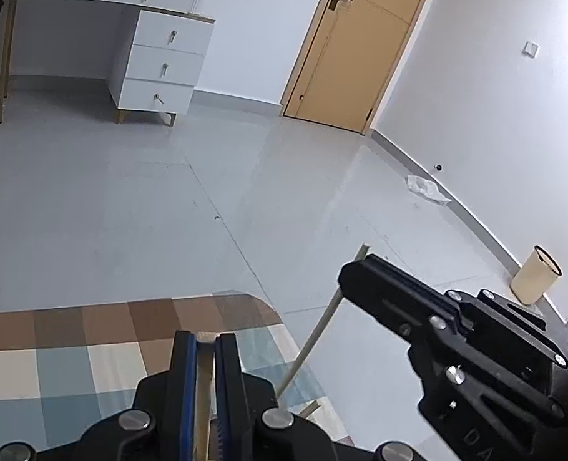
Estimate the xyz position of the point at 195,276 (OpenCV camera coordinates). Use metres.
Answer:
(-0.250, 0.130, 1.072)

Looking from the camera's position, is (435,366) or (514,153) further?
(514,153)

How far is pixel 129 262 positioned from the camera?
1000 mm

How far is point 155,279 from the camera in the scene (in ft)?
3.253

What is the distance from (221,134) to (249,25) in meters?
0.742

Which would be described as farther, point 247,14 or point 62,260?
point 247,14

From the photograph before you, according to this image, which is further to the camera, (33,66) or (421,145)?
(421,145)

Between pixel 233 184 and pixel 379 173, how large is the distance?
1262 millimetres

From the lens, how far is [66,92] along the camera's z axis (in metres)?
1.683

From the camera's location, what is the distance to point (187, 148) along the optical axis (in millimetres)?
1673

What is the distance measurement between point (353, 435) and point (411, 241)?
119.9 cm

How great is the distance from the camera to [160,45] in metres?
1.431

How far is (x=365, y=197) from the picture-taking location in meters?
2.052

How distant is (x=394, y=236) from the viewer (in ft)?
6.011

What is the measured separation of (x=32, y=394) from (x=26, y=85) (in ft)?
6.152

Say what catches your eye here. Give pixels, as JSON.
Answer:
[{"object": "waste bin", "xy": [535, 276]}, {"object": "wooden chopstick", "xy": [202, 419]}]

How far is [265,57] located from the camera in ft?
7.416

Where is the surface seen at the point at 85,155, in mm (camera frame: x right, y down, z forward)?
(-749, -302, 1317)
